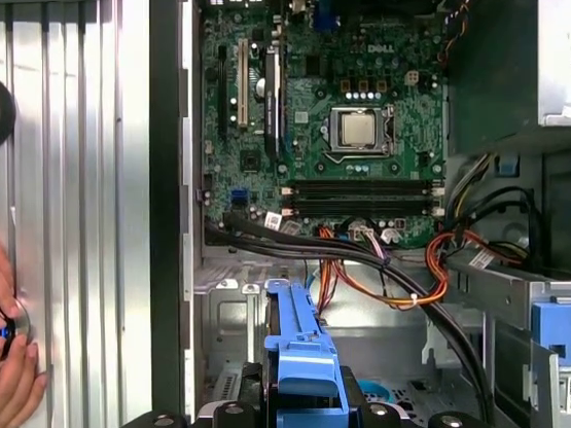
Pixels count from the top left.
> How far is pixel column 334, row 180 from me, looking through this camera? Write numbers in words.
Forty-one centimetres
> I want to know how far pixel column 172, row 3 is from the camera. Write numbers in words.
Twenty-six centimetres
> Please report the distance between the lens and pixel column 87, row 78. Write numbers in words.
Forty-three centimetres
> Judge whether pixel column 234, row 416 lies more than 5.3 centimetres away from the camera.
Yes
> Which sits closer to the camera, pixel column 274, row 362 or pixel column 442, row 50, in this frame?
Pixel column 274, row 362
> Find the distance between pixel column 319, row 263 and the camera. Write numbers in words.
Thirty-six centimetres
